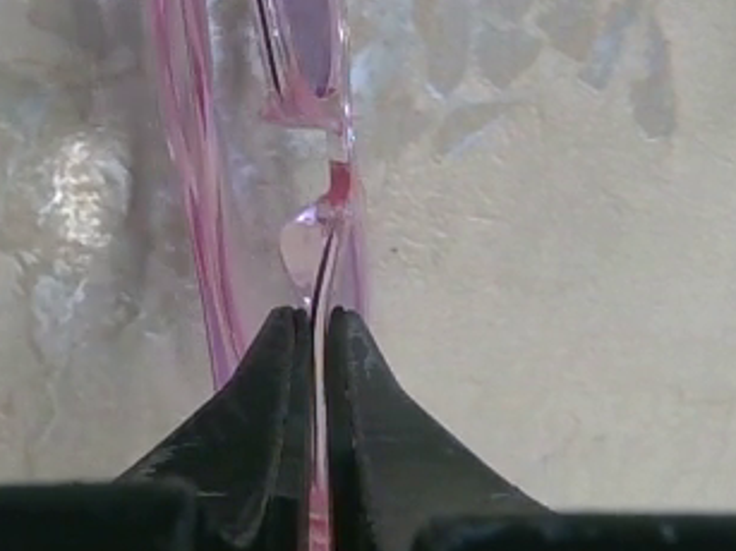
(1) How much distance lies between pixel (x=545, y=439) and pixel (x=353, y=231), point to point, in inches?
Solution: 4.1 in
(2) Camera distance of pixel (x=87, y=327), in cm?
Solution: 20.9 cm
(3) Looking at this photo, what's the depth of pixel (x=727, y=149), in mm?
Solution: 262 mm
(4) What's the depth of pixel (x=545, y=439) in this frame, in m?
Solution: 0.287 m
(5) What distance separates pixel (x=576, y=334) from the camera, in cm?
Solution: 27.2 cm
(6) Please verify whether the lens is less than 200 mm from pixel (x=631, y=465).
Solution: nope
